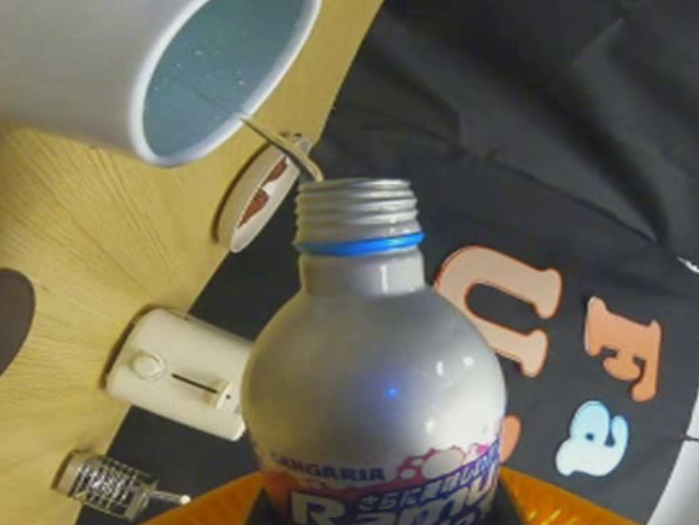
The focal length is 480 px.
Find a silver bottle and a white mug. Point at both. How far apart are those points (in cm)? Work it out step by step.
Silver bottle: pixel (376, 398), depth ~ 9.2 cm
White mug: pixel (116, 40), depth ~ 6.6 cm
Gap across the image ~ 9.1 cm
Depth gap = 9.2 - 6.6 = 2.6 cm
Total distance = sqrt(gap across the image**2 + depth gap**2) = sqrt(9.1**2 + 2.6**2) = 9.5 cm
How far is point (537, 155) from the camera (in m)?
0.958
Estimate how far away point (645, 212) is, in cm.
100.1
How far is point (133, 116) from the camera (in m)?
0.077
